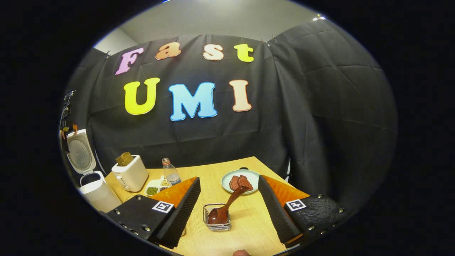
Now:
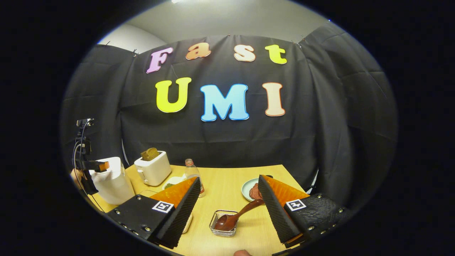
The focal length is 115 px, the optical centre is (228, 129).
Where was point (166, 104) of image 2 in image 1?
[134, 106]
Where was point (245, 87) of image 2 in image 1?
[212, 85]
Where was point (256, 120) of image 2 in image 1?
[224, 116]
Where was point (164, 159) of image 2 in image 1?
[139, 163]
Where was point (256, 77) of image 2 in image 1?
[223, 75]
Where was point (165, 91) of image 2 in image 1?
[134, 93]
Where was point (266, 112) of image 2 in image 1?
[234, 108]
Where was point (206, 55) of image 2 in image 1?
[176, 54]
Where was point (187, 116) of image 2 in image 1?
[156, 117]
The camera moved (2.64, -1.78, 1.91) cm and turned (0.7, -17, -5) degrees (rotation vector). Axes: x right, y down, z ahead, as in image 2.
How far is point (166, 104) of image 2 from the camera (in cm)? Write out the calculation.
Match in image 1: (134, 106)
Lens distortion: too large to triangulate
Depth ≈ 81.3 cm
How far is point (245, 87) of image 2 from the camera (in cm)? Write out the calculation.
Match in image 1: (212, 85)
Lens distortion: too large to triangulate
Depth ≈ 81.4 cm
